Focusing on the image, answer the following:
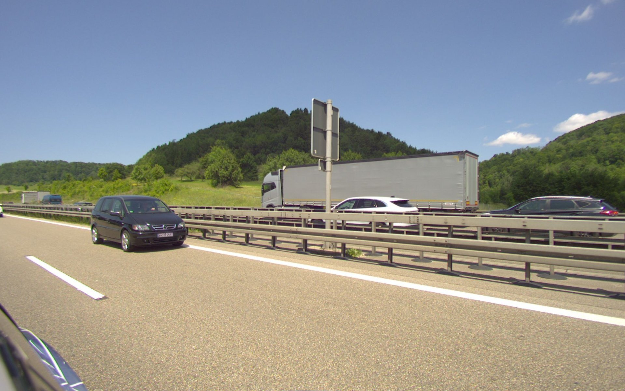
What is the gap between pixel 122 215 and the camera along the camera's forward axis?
9950 millimetres

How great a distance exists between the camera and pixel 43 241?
12.1 m

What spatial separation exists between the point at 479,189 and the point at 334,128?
10581mm

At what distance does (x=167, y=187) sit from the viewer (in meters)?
71.4

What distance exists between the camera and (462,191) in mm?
17026

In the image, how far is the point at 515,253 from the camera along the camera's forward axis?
552cm

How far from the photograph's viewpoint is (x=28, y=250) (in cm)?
990

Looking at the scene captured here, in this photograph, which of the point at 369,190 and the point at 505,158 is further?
the point at 369,190

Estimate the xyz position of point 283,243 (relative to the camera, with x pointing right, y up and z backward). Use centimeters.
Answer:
(-86, -169, -1161)

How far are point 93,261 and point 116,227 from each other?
6.65 feet

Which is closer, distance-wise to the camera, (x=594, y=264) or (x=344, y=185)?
(x=594, y=264)

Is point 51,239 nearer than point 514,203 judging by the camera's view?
Yes

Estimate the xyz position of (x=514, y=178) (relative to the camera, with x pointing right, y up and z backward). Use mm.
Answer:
(11196, 836, -17580)

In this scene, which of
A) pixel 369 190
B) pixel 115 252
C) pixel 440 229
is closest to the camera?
pixel 440 229

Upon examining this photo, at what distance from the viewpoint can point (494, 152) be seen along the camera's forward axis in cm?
1605

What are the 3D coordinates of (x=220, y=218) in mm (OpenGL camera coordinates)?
(-3732, -1002, -13904)

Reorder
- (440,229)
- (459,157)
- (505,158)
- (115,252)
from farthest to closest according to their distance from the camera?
(459,157) → (505,158) → (115,252) → (440,229)

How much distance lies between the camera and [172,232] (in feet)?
32.7

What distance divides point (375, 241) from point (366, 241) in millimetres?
225

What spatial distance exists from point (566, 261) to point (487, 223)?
126cm

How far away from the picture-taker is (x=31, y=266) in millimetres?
7342

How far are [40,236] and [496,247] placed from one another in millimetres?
17135

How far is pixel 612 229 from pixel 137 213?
12.3 m
